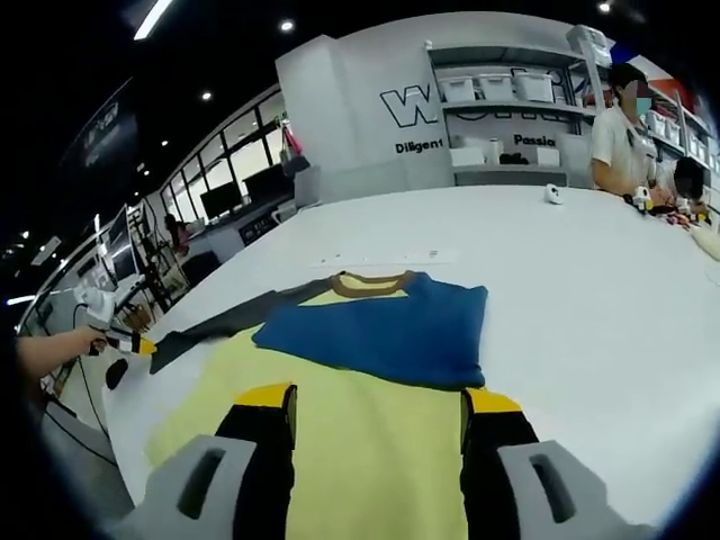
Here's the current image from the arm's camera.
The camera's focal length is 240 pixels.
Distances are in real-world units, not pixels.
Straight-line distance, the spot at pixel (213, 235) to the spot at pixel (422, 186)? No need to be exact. 231cm.
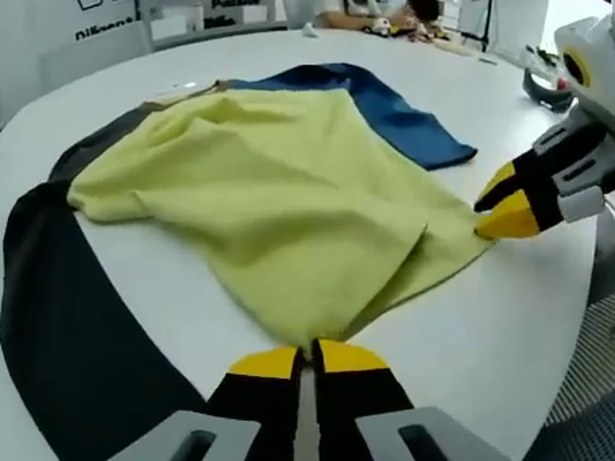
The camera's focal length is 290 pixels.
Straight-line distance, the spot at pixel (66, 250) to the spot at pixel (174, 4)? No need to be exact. 271cm.
